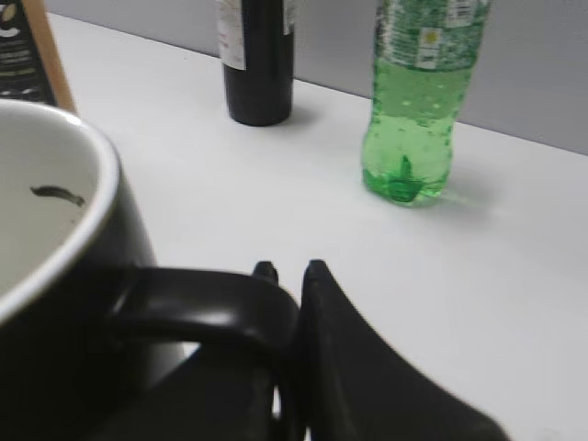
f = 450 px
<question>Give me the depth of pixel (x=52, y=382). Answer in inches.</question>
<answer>Approximately 2.7 in</answer>
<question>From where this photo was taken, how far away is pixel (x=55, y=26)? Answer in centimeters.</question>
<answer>Approximately 57.9 cm</answer>
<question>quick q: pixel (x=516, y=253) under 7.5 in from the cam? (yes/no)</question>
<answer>No</answer>
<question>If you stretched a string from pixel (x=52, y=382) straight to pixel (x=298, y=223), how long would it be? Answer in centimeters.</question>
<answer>Approximately 21.7 cm</answer>
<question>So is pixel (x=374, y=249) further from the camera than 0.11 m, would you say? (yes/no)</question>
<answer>Yes</answer>
